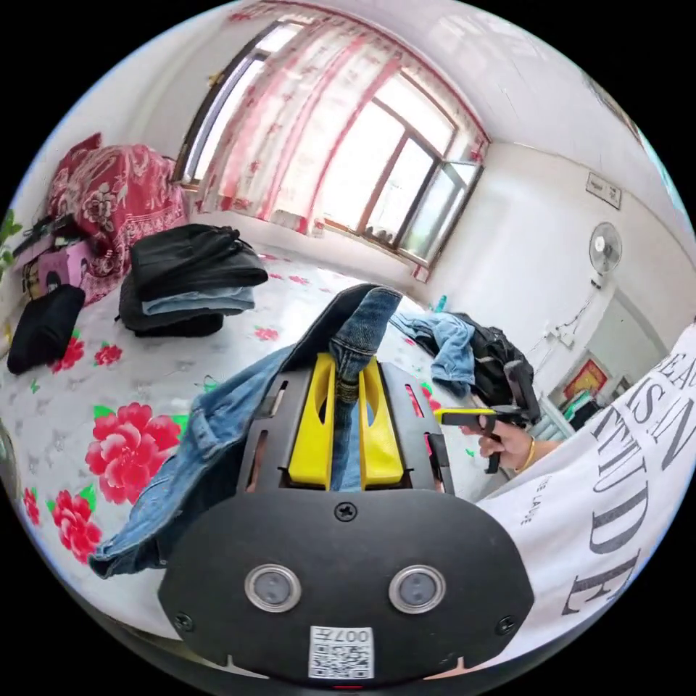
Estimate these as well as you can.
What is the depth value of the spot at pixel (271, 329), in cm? 66.1
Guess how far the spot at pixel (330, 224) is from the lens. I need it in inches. 70.8
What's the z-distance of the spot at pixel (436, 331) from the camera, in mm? 1050
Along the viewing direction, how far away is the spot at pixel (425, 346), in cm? 112.0
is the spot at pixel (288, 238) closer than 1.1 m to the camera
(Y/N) N
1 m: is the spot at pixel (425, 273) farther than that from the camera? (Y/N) Y
